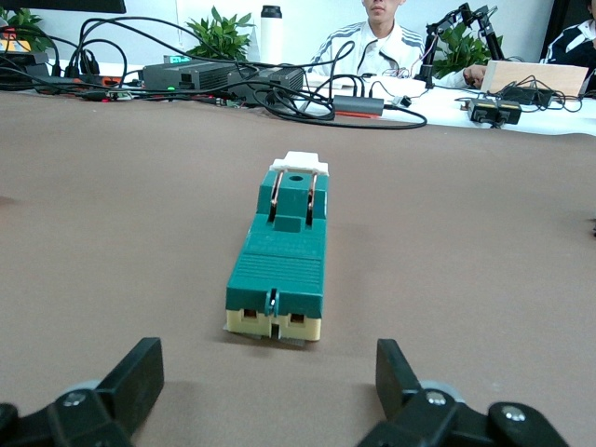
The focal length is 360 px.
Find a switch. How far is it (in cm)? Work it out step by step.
Location: (279, 251)
Edges: (244, 241), (326, 248)
Size in pixels = sqrt((326 - 244)^2 + (248 - 241)^2) = 82 px
True size ≈ 4.3 cm
Distance from the camera = focal length * true size / size in pixels = 360 * 4.3 / 82 = 18.9 cm
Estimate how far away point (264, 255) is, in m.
0.180
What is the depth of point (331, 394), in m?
0.145
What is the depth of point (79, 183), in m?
0.319
